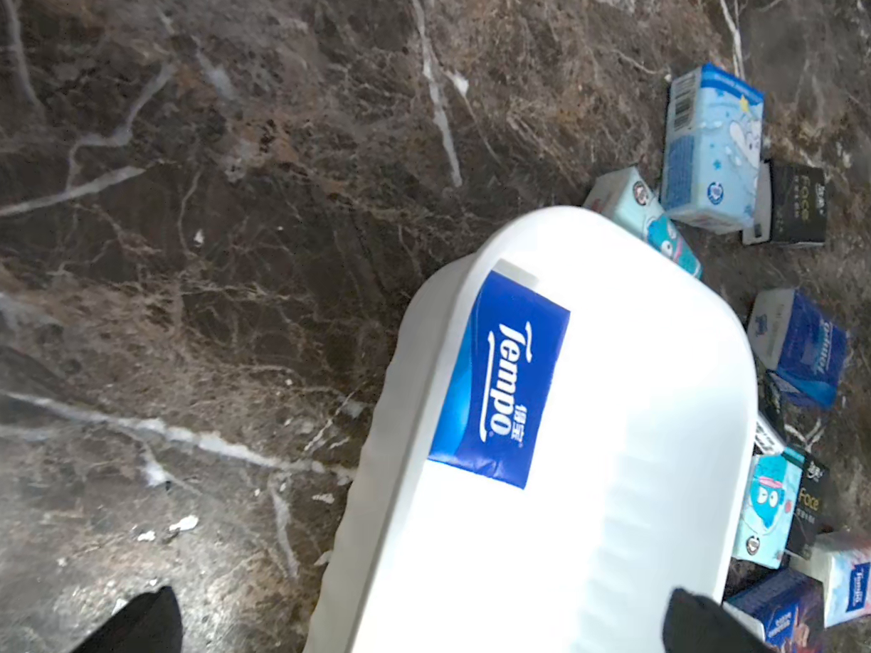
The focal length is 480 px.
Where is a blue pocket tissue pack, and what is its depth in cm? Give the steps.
Pixel: (713, 129)
Edge pixels: (665, 144), (760, 152)
Apparent size = sqrt((760 - 665)^2 + (152 - 144)^2) = 95 px
Actual size ≈ 5.3 cm
Depth = focal length * actual size / apparent size = 480 * 5.3 / 95 = 26.8 cm
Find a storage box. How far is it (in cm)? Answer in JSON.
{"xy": [794, 200], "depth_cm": 29.9}
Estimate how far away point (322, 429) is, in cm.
18.7
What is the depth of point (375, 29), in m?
0.190
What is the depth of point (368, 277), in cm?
19.3
